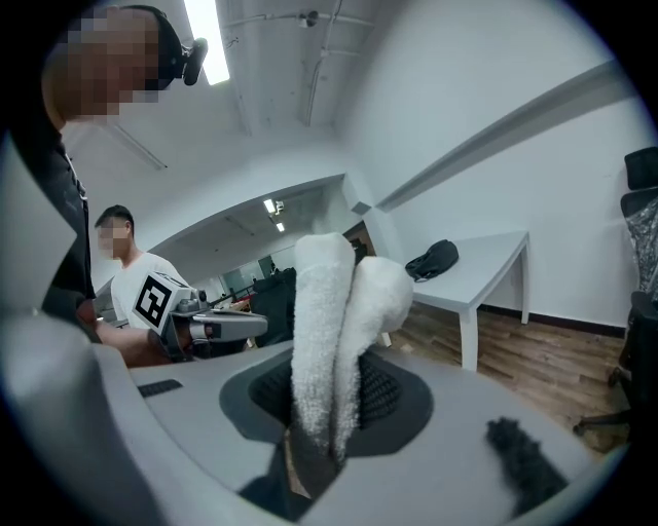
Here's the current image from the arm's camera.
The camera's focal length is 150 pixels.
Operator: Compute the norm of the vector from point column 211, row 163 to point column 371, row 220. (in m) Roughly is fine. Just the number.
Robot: 2.58
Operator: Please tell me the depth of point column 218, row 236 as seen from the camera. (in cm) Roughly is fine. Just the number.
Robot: 533
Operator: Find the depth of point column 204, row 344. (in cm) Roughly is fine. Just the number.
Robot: 17
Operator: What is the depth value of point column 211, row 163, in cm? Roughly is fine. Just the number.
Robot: 171
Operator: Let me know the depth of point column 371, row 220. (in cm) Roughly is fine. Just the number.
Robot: 230
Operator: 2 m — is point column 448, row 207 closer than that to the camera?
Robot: Yes
